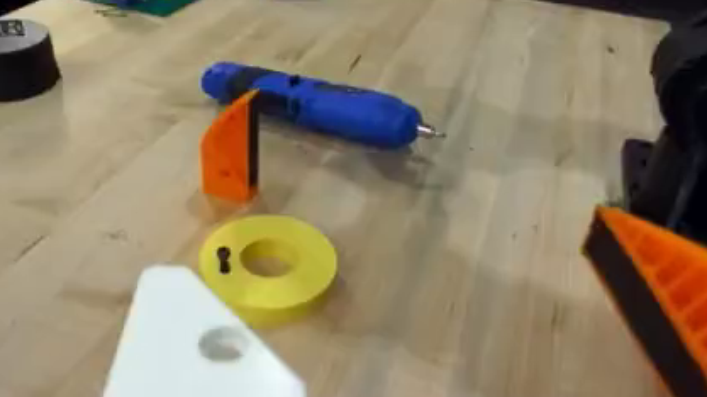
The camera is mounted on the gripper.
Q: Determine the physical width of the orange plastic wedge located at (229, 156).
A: 4.1 centimeters
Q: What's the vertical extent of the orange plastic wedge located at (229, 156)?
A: 8.0 centimeters
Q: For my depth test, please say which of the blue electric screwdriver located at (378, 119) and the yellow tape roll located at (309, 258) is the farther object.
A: The blue electric screwdriver
